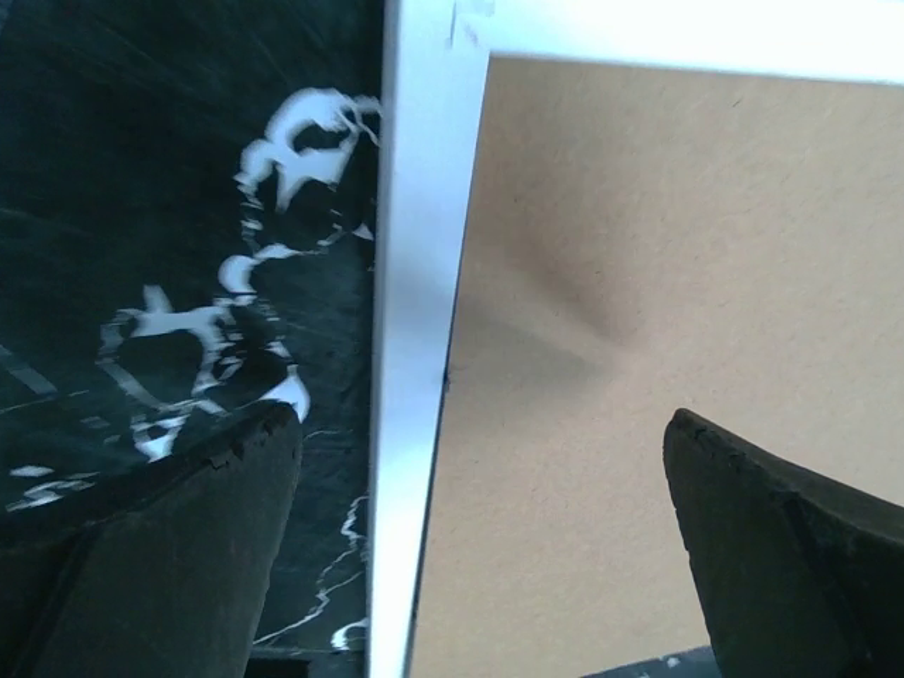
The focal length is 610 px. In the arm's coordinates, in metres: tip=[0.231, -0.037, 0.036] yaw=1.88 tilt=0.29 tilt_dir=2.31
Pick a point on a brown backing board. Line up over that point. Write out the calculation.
Brown backing board: pixel (786, 254)
Spot straight below the gripper: (461, 361)
Error right in the image ≈ 0.094 m
Error up in the image ≈ 0.017 m
Image right, in the arm's axes = (cos(yaw), sin(yaw)) = (cos(1.88), sin(1.88)) = (-0.304, 0.953)
Image up, in the arm's axes = (-sin(yaw), cos(yaw)) = (-0.953, -0.304)
Move = error right · image right + error up · image up = 0.094 · (-0.304, 0.953) + 0.017 · (-0.953, -0.304) = (-0.045, 0.084) m
Target = tip + move = (0.231, -0.037) + (-0.045, 0.084) = (0.186, 0.047) m
Length of the move = √((-0.045)² + 0.084²) = 0.095 m
Lined up to begin with (within 0.02 m)? 0.095 ≥ 0.02, so no
